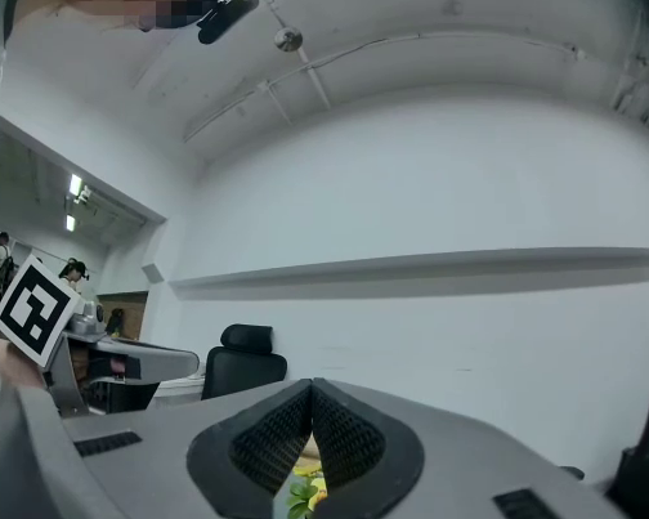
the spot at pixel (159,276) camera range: 161 centimeters
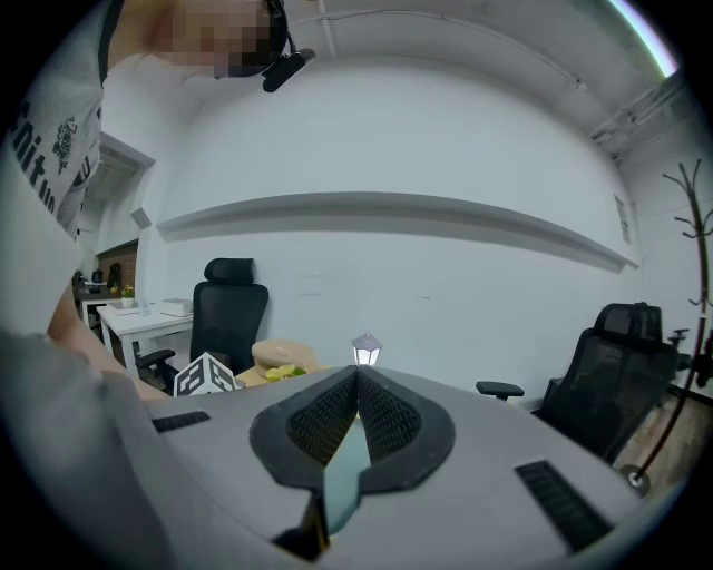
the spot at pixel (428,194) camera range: 74 centimeters
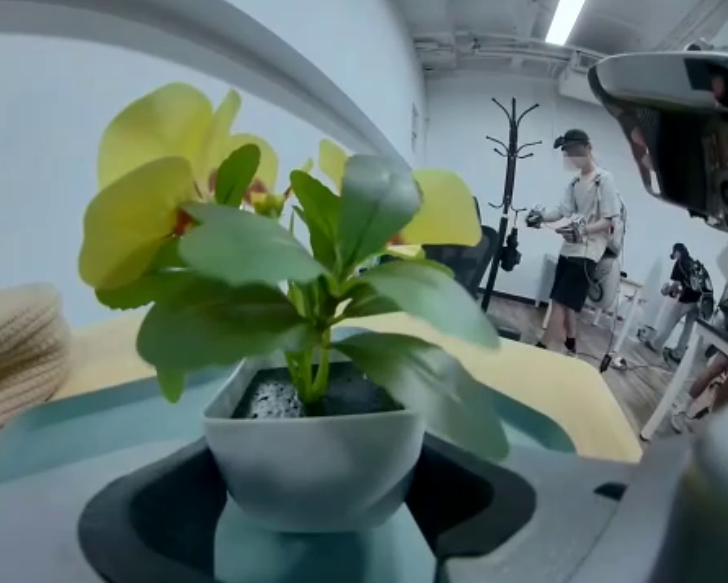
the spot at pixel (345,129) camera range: 151 centimeters
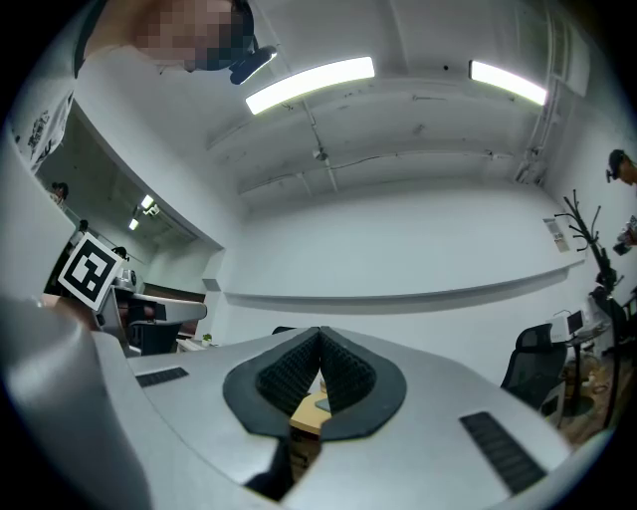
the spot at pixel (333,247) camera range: 178 centimeters
